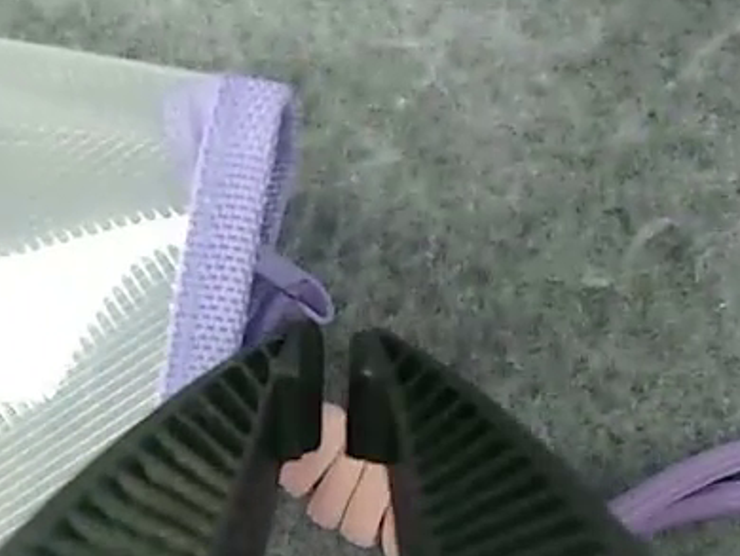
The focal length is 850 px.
(1) What's the straight distance from the point at [259, 38] over to the point at [545, 323]? (in inches) A rough figure will do. Leave out the unit.
Solution: 3
(2) What's the straight distance from the point at [202, 238] over to the point at [272, 426]? (in inches) A rough figure will do. Leave out the unit.
Solution: 1
(3) What's the straight distance from the point at [302, 114] over to the point at [203, 329]? (in inches) A rough figure will do. Leave out the unit.
Solution: 2
(4) Depth estimate for the point at [272, 426], please. (in inches) A rough figure will do. Leave out the unit.
Solution: 4
(5) Checking: how far is the point at [370, 249] from my camera right now? (in inches) A rough figure will do. Leave out the unit.
Solution: 6
(6) Is the point at [545, 323] farther from the camera than the point at [202, 238]?
Solution: yes
(7) For the point at [302, 114] and the point at [203, 329], which is farther from the camera?
Solution: point at [302, 114]
